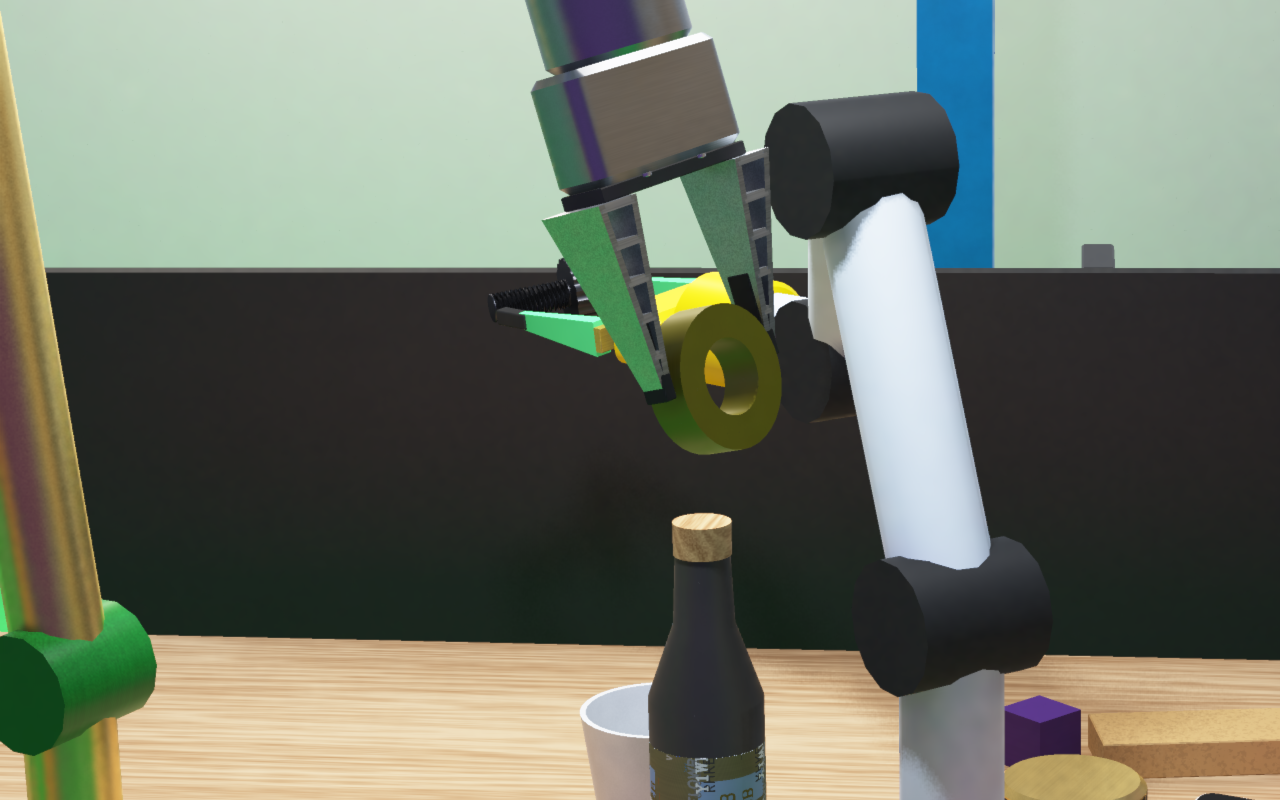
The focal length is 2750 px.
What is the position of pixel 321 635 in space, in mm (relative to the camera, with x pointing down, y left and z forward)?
(181, 245, 2118)

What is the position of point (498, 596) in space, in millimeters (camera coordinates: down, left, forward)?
(149, 107, 2088)

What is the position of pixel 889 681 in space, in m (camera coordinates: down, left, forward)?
(0.146, -0.130, 1.431)

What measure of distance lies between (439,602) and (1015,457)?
45.1 centimetres

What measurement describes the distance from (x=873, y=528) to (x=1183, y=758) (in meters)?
0.423

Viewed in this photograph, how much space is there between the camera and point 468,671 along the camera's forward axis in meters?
1.887

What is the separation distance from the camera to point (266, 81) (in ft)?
15.858

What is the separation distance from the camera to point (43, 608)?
1334mm

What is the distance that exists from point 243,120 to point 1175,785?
11.312 feet

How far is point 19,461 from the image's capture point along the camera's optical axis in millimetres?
1322

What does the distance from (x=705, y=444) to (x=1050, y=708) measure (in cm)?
63.3

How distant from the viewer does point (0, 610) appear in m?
4.324

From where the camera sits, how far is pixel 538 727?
177.5cm

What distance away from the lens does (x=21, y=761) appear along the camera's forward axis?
1742 millimetres

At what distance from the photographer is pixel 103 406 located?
210.2cm

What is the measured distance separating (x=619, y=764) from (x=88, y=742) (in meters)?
0.294

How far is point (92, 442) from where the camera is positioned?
211.1 centimetres

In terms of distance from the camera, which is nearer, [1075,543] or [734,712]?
[734,712]

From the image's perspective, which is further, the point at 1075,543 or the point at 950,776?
the point at 1075,543

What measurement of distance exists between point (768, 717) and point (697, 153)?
733mm
